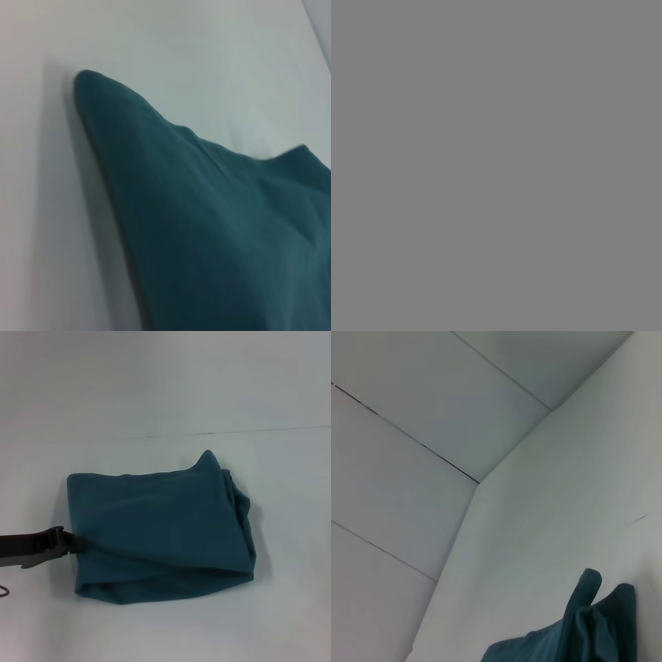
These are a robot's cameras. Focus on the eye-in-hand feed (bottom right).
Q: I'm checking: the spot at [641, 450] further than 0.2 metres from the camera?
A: Yes.
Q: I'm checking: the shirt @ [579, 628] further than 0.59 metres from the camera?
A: No.
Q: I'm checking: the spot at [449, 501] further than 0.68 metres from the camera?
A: Yes.
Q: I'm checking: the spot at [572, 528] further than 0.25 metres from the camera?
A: Yes.
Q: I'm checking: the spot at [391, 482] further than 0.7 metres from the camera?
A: Yes.
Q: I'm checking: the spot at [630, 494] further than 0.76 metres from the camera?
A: No.
